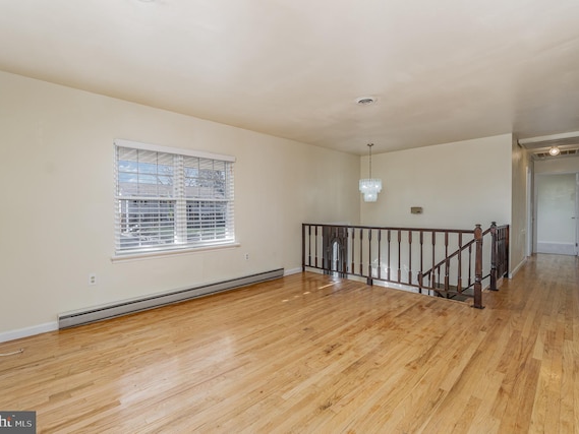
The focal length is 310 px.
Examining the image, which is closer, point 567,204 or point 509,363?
point 509,363

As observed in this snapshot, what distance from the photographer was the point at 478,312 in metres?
3.51

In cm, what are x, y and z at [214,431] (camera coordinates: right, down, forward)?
(-42, 118, 170)

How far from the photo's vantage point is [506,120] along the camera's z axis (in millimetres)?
4305

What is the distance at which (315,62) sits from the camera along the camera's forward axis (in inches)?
104

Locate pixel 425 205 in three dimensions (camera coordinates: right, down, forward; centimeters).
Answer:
(275, -23, 617)

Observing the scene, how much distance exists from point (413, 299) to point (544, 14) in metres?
3.13

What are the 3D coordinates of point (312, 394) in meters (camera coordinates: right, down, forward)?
(0.15, 1.17, 2.01)

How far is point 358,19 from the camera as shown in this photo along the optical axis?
2033 millimetres

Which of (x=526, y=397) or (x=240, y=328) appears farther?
(x=240, y=328)

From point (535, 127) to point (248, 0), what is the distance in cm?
488

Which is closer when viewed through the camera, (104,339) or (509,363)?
(509,363)

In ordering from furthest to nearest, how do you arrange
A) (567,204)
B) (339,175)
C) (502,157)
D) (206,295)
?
(567,204)
(339,175)
(502,157)
(206,295)

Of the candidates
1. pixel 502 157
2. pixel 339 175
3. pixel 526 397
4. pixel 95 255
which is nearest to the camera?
pixel 526 397

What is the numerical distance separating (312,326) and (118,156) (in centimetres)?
290

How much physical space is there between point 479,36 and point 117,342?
3.90 metres

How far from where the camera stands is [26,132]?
2954 mm

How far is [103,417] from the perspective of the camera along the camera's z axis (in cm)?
183

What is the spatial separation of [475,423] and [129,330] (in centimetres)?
298

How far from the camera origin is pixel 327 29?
7.06 feet

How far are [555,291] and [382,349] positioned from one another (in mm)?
3452

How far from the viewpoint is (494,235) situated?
4142mm

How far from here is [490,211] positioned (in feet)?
17.5
